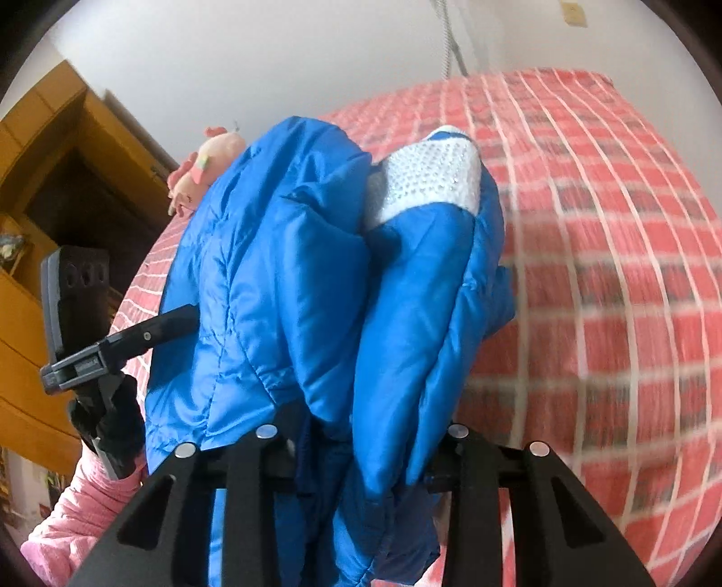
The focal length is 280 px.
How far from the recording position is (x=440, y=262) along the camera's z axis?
77mm

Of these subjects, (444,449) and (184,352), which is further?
(184,352)

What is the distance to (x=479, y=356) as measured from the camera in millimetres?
186

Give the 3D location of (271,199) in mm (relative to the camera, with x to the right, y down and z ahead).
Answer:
(-41, -50, 117)

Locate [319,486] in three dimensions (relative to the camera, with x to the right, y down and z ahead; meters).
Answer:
(-0.014, 0.061, 0.081)

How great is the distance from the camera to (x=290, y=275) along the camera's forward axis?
8.3cm

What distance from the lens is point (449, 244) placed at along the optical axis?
7.8 cm

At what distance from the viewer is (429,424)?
0.07 metres

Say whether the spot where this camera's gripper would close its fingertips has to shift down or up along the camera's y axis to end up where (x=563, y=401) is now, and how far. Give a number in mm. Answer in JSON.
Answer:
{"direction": "down", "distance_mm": 26}

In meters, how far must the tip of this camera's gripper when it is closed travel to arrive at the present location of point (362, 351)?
0.05

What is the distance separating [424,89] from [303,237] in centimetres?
66.2

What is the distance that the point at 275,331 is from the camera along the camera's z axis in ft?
0.35

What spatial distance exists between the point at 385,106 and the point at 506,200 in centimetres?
44.7

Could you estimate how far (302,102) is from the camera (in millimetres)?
959

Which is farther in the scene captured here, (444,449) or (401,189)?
(401,189)

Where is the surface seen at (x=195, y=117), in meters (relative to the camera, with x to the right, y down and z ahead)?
(-0.938, -1.083, 1.090)

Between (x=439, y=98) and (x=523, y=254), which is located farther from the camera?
(x=439, y=98)

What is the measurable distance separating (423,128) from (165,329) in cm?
45.2

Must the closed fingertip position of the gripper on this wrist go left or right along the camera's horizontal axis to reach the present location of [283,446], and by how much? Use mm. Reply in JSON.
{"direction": "left", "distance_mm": 24}

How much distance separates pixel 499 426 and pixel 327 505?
0.426ft

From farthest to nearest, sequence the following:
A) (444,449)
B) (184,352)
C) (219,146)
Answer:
(219,146), (184,352), (444,449)

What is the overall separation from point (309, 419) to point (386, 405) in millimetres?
30

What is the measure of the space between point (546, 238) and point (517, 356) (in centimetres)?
11.4

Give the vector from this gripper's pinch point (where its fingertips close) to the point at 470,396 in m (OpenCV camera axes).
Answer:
(0.076, 0.025, 0.047)

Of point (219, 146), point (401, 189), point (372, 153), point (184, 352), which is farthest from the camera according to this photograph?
point (219, 146)

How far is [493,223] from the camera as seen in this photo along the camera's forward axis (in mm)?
87

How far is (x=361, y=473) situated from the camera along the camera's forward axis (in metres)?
0.07
